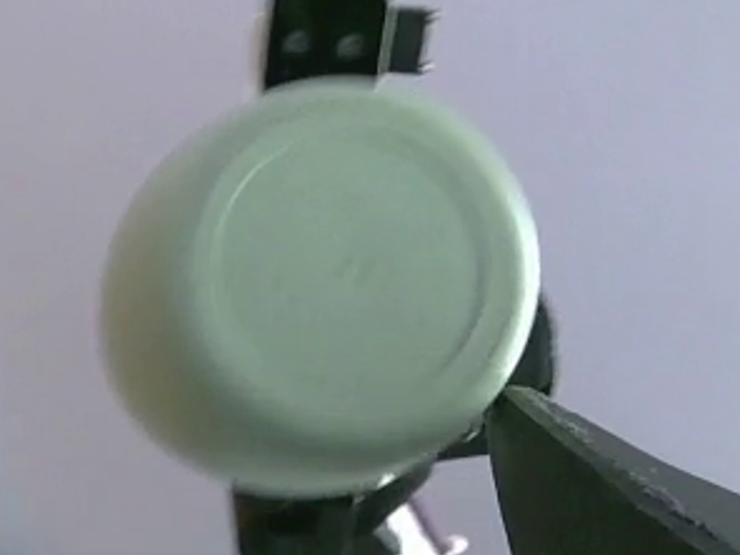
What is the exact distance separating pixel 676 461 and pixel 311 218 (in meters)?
0.772

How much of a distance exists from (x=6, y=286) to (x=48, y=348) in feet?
0.247

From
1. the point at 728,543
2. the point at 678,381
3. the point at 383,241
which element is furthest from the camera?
the point at 678,381

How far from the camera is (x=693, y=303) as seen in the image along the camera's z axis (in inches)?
33.45

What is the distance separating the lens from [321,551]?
0.422m

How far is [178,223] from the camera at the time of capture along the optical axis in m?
0.134

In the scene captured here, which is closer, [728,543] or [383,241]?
[728,543]

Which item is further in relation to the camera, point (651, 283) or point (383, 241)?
point (651, 283)

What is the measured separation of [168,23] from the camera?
2.979ft

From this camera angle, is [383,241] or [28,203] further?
[28,203]

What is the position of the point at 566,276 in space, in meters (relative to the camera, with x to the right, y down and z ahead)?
(0.162, 0.000, 0.860)

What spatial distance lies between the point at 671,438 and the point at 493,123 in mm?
302

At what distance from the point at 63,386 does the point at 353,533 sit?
21.62 inches

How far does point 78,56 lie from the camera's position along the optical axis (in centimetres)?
91.4

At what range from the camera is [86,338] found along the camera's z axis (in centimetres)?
89.7

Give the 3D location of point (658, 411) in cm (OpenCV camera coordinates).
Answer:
(23.4, 11.1, 84.8)

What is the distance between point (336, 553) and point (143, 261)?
0.314 meters

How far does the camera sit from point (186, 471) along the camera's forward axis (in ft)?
2.893

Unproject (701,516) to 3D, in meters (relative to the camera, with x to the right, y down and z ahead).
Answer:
(0.032, 0.023, 0.100)

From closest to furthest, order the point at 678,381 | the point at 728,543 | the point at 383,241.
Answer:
1. the point at 728,543
2. the point at 383,241
3. the point at 678,381

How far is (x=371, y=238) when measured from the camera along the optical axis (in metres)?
0.136

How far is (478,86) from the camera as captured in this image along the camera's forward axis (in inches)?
34.48

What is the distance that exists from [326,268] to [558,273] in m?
0.745
